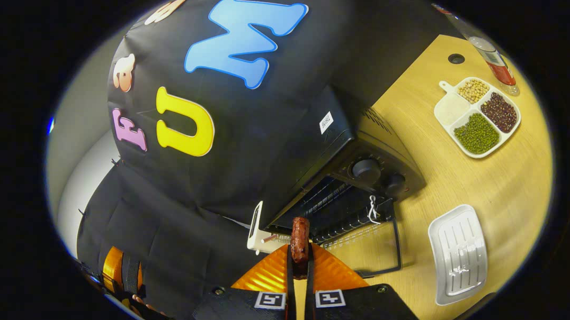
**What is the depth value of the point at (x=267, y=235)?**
about 57.1 cm

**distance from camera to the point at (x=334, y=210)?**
about 40.9 cm

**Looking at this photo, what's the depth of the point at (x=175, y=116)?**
about 52.5 cm

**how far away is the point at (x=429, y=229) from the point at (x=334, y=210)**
about 27.5 cm

